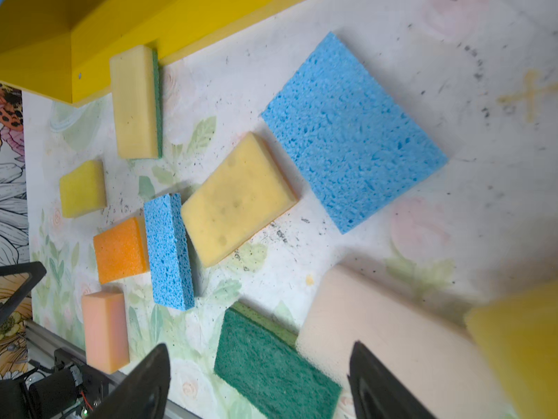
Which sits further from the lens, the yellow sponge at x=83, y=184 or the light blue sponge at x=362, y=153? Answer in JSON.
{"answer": "yellow sponge"}
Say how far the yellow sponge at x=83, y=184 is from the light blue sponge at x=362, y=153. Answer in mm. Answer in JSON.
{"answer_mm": 414}
